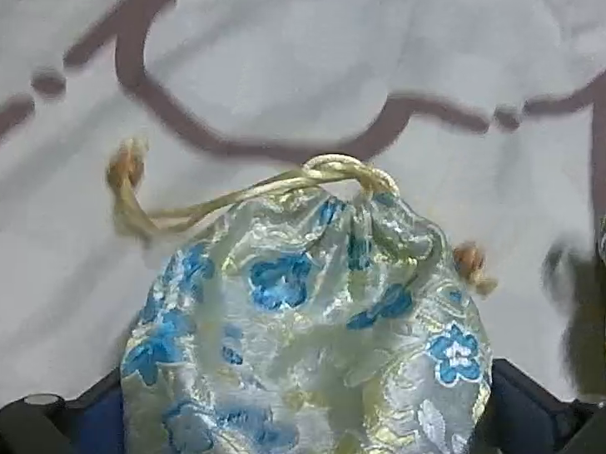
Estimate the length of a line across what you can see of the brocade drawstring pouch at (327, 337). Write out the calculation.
Physical span ≈ 7.7 cm
Opposite edges: (125, 345), (484, 332)
Span in the image = sqrt((484 - 125)^2 + (345 - 332)^2) = 359 px
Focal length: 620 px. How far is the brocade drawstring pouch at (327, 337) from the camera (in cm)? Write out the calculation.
Distance = focal length * physical span / span in the image = 620 * 7.7 / 359 = 13.3 cm
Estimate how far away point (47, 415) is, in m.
0.098
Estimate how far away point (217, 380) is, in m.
0.118
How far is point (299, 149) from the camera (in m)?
0.216
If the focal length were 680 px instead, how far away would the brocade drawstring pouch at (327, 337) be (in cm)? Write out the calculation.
Distance = focal length * physical span / span in the image = 680 * 7.7 / 359 = 14.6 cm
